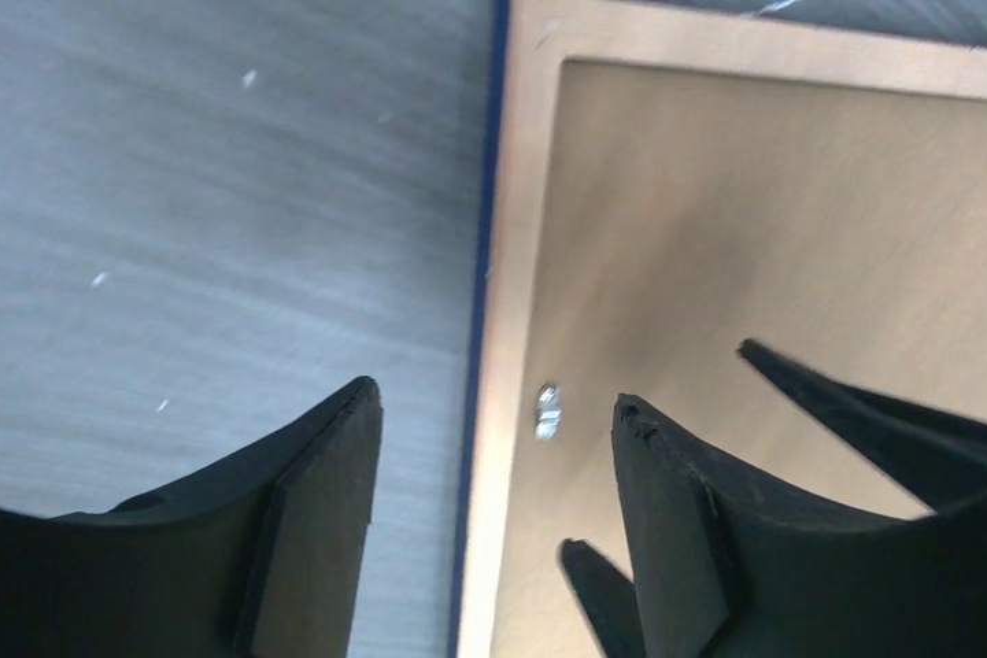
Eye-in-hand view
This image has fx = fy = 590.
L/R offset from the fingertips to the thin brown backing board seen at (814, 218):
Right by 12 cm.
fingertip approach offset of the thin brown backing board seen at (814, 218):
9 cm.
